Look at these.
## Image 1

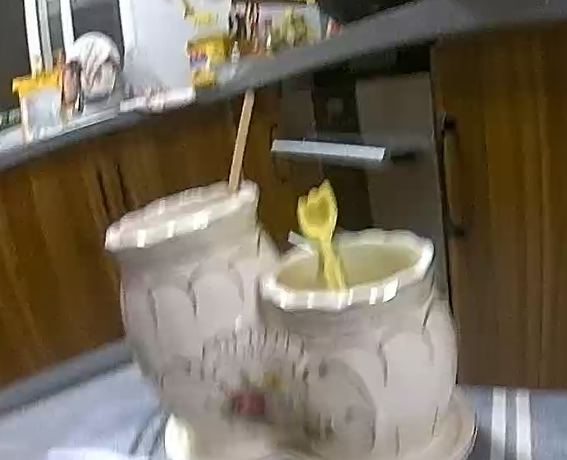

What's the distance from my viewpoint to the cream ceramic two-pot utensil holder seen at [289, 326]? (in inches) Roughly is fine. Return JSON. {"answer_in": 8}
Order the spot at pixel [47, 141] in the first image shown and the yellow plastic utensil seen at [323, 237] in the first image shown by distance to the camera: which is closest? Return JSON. {"answer": "yellow plastic utensil seen at [323, 237] in the first image shown"}
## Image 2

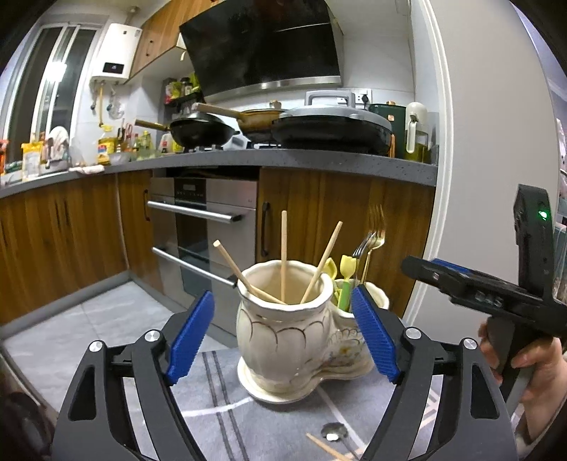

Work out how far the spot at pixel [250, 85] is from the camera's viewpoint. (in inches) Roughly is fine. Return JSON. {"answer_in": 40}
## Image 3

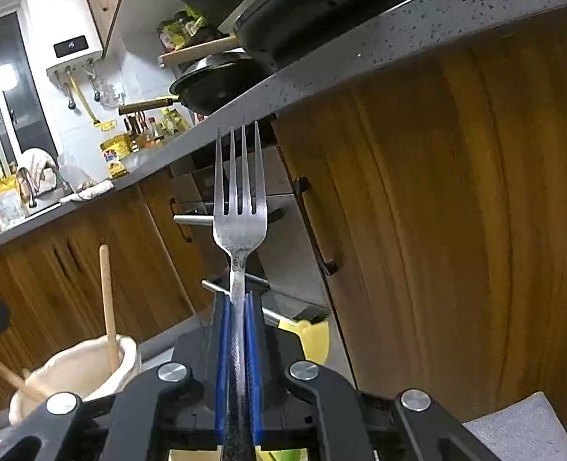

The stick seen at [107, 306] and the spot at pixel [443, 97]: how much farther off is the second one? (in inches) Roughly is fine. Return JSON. {"answer_in": 4}
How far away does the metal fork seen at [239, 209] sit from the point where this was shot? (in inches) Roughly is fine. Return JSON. {"answer_in": 6}
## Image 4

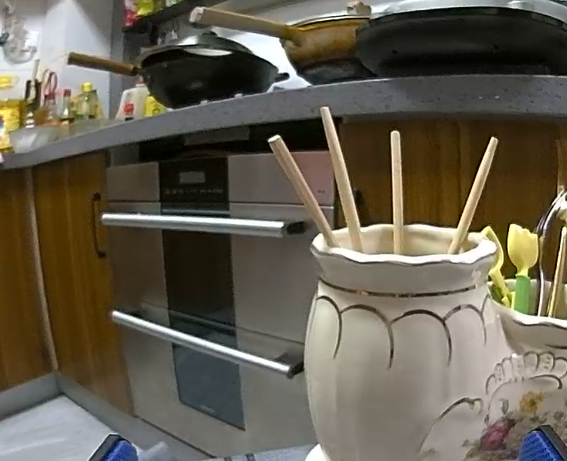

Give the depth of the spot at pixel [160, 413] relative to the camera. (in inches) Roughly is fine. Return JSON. {"answer_in": 40}
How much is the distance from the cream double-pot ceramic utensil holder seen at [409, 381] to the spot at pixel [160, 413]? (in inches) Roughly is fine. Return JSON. {"answer_in": 38}
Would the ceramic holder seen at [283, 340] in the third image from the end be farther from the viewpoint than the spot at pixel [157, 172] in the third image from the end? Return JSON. {"answer": false}
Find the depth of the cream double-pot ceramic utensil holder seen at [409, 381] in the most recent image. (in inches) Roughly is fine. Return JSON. {"answer_in": 7}
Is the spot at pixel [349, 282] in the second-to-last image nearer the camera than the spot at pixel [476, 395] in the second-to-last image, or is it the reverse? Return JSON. {"answer": "spot at pixel [476, 395] in the second-to-last image"}
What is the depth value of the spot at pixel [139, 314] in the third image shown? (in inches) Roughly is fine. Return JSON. {"answer_in": 56}
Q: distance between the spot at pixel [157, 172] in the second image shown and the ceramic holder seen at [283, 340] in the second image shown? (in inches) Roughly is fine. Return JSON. {"answer_in": 37}
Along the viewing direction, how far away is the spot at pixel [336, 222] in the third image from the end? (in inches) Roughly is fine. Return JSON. {"answer_in": 20}
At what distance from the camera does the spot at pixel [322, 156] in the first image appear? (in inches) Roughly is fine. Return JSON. {"answer_in": 33}
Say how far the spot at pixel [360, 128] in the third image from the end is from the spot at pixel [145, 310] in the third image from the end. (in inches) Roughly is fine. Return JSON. {"answer_in": 51}
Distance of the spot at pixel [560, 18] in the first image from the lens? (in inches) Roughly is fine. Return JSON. {"answer_in": 14}
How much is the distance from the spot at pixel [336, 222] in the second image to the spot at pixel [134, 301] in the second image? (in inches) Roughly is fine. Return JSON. {"answer_in": 49}
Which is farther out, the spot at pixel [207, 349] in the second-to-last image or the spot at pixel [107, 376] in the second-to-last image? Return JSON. {"answer": "spot at pixel [107, 376] in the second-to-last image"}
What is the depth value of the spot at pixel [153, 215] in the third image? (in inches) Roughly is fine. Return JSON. {"answer_in": 56}
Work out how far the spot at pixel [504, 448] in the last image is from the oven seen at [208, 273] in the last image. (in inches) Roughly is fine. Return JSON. {"answer_in": 26}
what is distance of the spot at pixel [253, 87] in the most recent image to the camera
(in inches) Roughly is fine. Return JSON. {"answer_in": 48}
